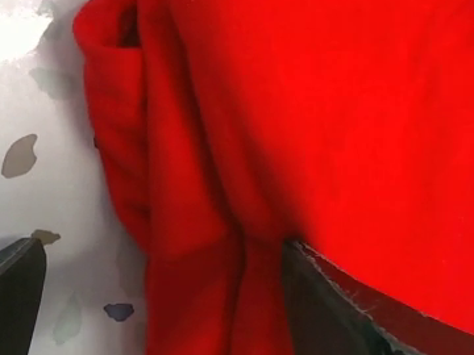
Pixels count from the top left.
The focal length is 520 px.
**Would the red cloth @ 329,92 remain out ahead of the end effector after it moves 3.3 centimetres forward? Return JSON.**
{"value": true}

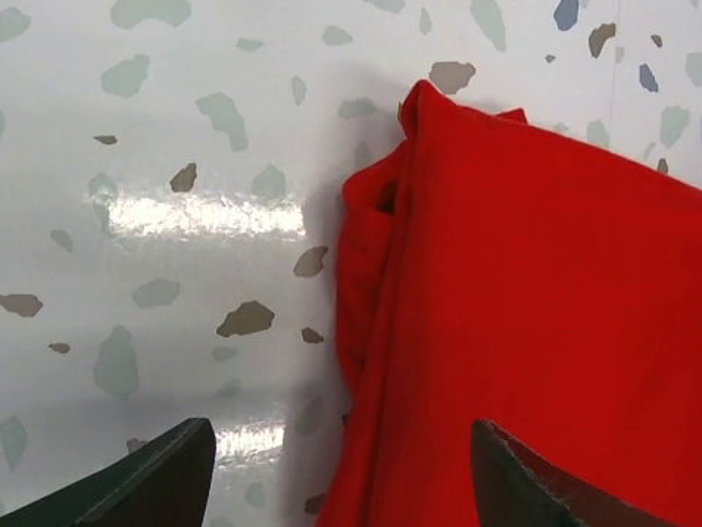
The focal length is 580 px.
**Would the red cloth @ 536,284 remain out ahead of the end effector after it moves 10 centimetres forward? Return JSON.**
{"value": false}

